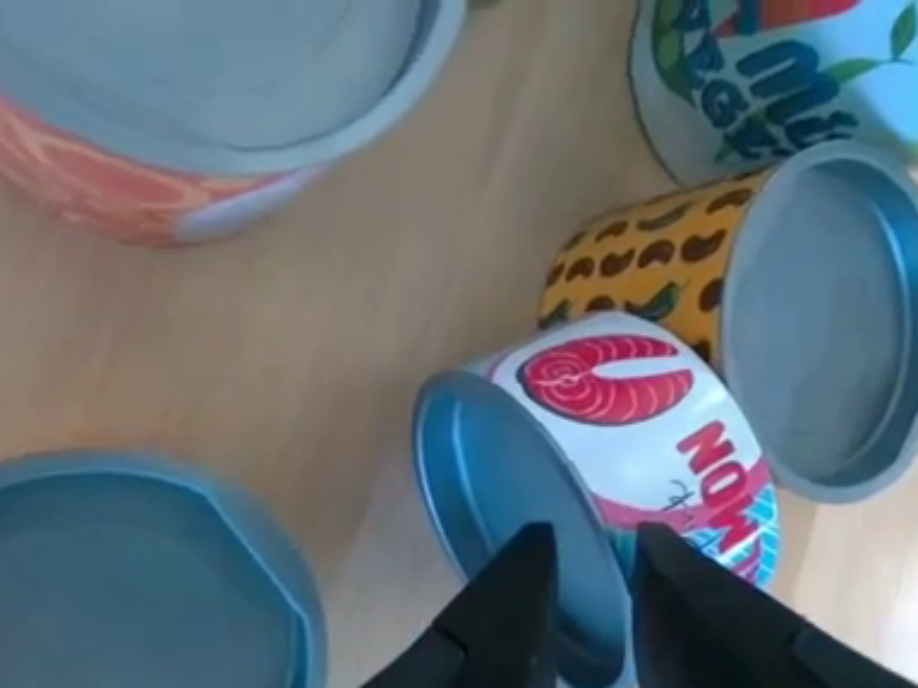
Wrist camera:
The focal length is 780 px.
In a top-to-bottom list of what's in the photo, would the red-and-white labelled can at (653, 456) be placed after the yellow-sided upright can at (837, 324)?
Yes.
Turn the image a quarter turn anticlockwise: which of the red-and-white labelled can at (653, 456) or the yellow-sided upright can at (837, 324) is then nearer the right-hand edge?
The red-and-white labelled can.
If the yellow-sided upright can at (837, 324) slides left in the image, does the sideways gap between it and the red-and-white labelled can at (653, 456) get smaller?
Yes.
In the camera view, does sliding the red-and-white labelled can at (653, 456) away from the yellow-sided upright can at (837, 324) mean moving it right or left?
Left.
